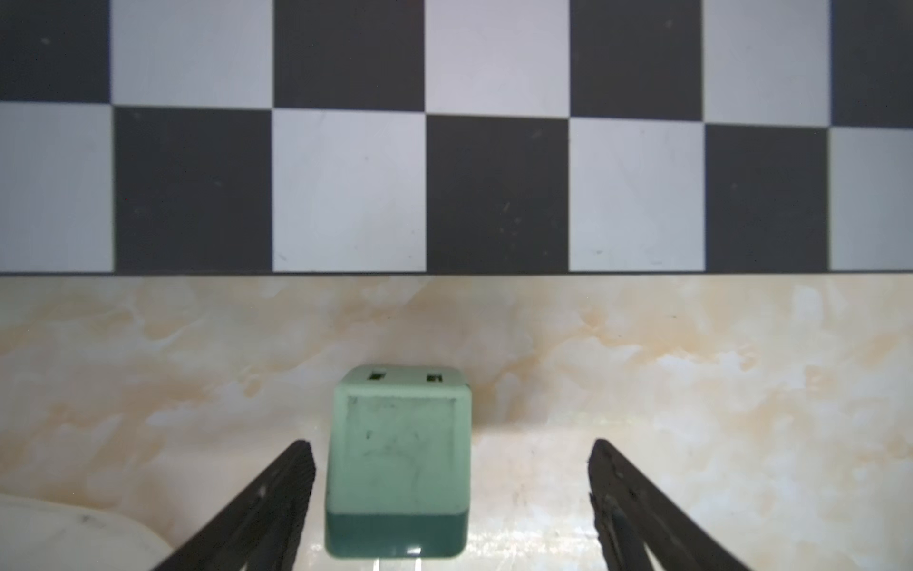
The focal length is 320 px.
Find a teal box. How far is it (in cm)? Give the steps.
Position in the image: (397, 468)
Opposite edges: (328, 460), (470, 464)
Apparent size = √((470 − 328)² + (464 − 460)²) = 142 px
True size ≈ 3.9 cm
Distance from the camera = focal length × true size / apparent size = 320 × 3.9 / 142 = 8.8 cm
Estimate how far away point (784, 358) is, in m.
0.122
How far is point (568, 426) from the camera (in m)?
0.117
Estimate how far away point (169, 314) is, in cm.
10.8
